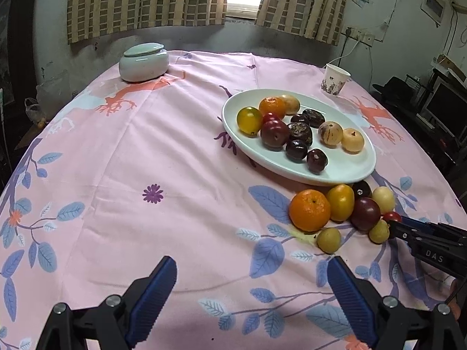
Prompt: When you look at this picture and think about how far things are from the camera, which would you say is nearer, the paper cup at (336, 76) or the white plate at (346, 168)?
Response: the white plate

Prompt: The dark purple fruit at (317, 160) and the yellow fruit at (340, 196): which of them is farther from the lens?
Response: the dark purple fruit

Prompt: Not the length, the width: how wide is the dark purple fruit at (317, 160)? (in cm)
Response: 2.9 cm

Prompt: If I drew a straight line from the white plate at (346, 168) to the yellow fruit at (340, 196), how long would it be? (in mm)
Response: 100 mm

